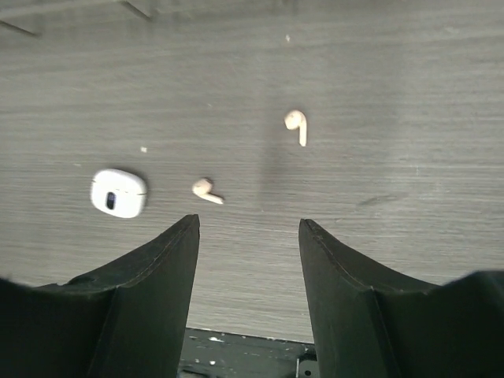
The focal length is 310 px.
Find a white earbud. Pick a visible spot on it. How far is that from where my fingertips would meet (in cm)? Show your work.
Where the fingertips would meet: pixel (247, 226), depth ~ 14.9 cm
White earbud: pixel (201, 188), depth ~ 29.3 cm
Ahead = object depth - fingertip depth = 29.3 - 14.9 = 14.4 cm
Right of the fingertips ~ -4.6 cm
Down from the fingertips ~ -1.8 cm
Straight-line distance = sqrt(ahead**2 + right**2 + down**2) = sqrt(14.4**2 + (-4.6)**2 + (-1.8)**2) = 15.2 cm
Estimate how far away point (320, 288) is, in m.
0.099
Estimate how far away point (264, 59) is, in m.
0.275
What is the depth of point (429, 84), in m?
0.254
